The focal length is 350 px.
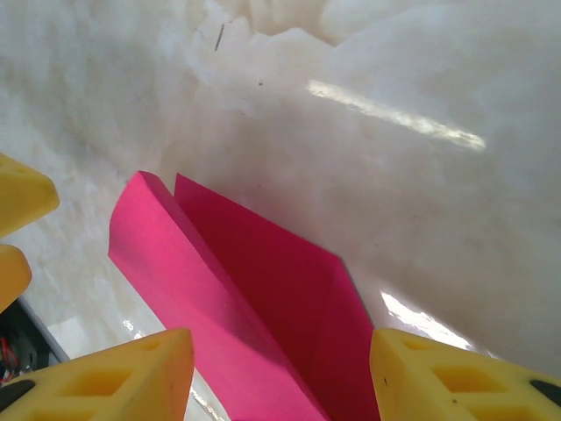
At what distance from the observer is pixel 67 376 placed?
6.5 cm

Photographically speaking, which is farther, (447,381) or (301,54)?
(301,54)

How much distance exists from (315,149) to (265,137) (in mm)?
22

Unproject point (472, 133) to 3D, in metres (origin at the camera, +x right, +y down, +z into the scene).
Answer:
(0.050, -0.021, 0.090)

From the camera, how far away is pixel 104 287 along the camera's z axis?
0.215 meters

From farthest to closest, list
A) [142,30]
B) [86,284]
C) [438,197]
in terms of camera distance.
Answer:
[86,284], [142,30], [438,197]

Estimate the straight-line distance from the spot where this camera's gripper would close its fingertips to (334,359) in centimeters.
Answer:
3.9

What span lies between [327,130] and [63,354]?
0.933 feet

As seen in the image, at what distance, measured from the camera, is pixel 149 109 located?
0.538 ft

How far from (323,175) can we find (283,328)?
0.062 meters

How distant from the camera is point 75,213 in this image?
0.731ft

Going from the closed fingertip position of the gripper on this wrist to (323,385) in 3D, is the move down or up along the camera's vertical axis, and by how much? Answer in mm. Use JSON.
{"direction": "down", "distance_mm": 28}

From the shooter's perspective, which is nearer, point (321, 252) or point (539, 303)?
point (539, 303)

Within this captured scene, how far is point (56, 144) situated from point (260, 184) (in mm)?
172

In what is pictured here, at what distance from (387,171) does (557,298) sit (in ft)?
0.176

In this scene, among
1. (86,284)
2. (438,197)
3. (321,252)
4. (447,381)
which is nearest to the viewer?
(447,381)

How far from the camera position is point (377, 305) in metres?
0.112

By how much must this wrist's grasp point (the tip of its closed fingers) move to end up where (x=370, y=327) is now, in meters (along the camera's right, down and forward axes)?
(0.029, 0.002, 0.021)

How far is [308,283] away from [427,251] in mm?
43

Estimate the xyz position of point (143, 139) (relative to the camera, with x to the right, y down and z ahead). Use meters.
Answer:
(-0.068, -0.037, 0.170)

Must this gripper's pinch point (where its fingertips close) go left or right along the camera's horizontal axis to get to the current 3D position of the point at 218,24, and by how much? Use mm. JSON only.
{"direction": "left", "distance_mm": 25}

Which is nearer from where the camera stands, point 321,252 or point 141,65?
point 321,252

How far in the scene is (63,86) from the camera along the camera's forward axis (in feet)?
0.686

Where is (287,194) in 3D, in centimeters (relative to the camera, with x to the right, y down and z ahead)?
(0.3, -0.7, 12.5)

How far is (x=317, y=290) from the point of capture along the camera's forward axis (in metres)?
0.123

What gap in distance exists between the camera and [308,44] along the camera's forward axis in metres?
0.112

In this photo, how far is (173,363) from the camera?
78 millimetres
